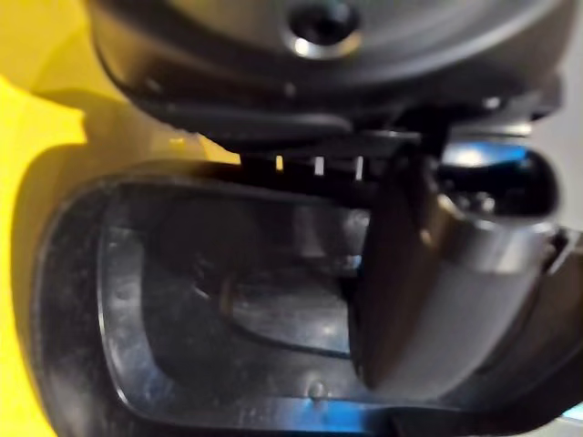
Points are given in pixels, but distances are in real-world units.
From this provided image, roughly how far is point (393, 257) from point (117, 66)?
0.216 ft

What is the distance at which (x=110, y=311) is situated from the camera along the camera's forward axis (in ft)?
0.409

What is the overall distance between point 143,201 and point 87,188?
0.019 m

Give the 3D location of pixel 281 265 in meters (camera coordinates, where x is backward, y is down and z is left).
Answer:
(-0.122, 0.014, 0.010)

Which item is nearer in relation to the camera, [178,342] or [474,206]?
[474,206]

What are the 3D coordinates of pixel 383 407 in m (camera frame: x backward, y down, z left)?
(-0.146, 0.092, -0.042)

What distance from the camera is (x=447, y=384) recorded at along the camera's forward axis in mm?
77

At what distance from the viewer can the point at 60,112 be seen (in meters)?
0.108

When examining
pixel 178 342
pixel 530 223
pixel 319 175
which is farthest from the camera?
pixel 178 342

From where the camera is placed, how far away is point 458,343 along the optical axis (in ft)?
0.210

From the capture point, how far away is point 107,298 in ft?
0.406

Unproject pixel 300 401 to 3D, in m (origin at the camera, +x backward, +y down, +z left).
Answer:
(-0.142, 0.086, 0.002)

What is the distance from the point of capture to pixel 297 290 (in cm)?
12.4

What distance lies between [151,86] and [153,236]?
83 mm

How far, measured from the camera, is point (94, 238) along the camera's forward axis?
0.384 feet

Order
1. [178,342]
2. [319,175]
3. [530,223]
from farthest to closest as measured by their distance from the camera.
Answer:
[178,342] → [319,175] → [530,223]

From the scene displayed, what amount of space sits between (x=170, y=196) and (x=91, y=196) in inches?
1.12

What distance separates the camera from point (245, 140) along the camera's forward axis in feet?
0.200

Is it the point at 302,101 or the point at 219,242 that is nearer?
the point at 302,101

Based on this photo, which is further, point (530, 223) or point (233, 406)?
point (233, 406)

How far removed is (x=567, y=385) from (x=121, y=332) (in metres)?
0.251

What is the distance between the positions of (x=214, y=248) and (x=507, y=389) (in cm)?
18.8

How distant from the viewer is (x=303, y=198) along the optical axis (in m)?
0.100
